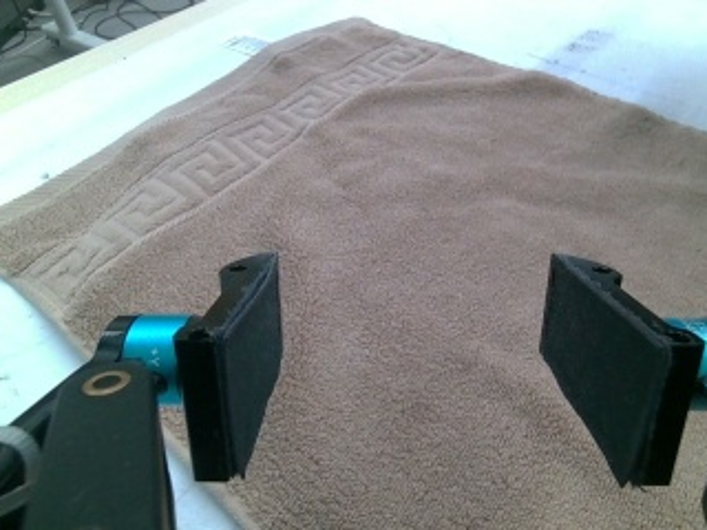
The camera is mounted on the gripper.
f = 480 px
In the comparison between the spot at pixel <208, 197> and the spot at pixel <275, 80>, the closer to the camera is the spot at pixel <208, 197>.
The scene depth at the spot at pixel <118, 186> is 29.5 cm.
Measured point to point, the spot at pixel <208, 197> and the brown towel at pixel <429, 175> are 13.3 cm apart.
The camera is separated from the brown towel at pixel <429, 175> by 29.2 cm.
The depth offset of the spot at pixel <416, 221> relative to the spot at pixel <610, 350> is 18.6 cm.
